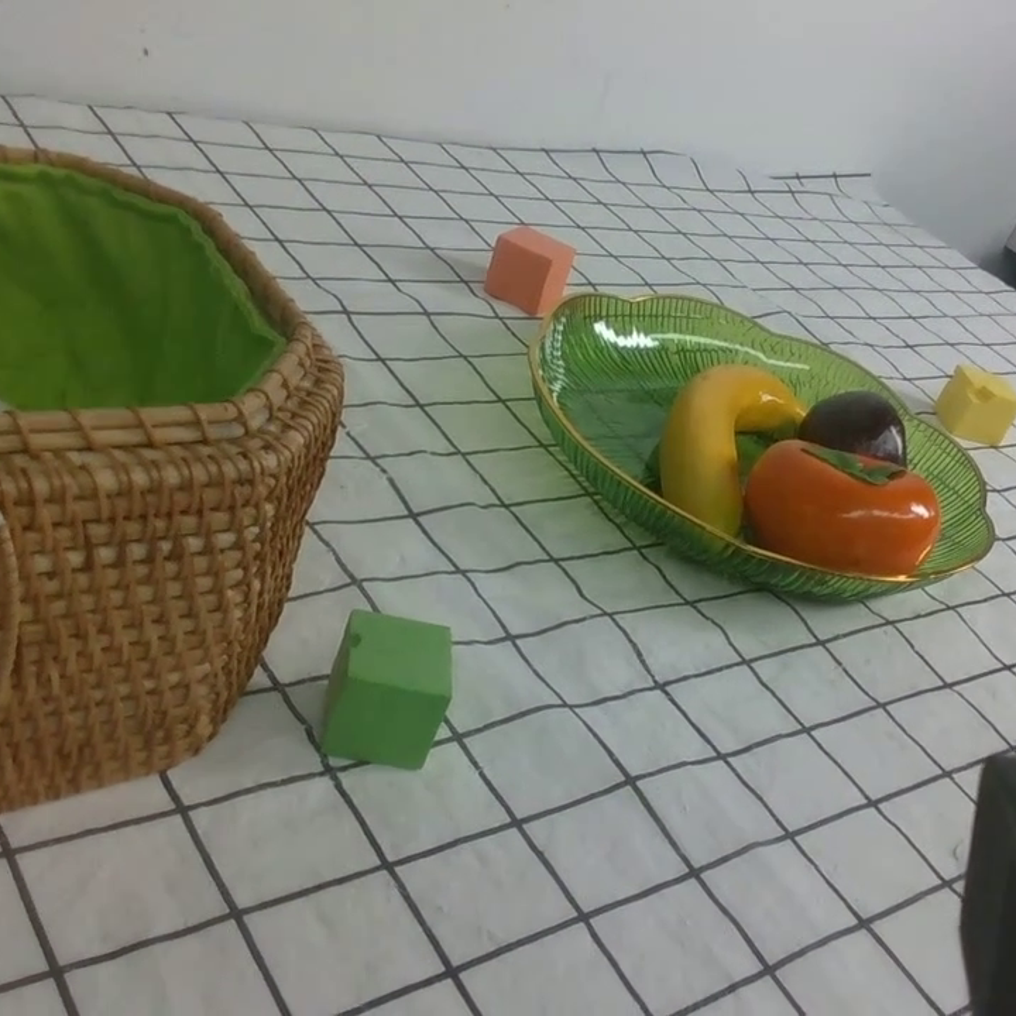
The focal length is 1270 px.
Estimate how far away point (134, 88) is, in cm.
79.1
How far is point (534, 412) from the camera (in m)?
0.669
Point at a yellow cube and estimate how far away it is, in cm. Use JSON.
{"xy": [978, 400], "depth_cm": 83.8}
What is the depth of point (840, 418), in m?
0.630
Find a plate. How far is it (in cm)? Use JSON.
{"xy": [621, 347], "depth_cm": 70.7}
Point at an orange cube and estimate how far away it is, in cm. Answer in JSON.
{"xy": [534, 258], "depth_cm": 74.7}
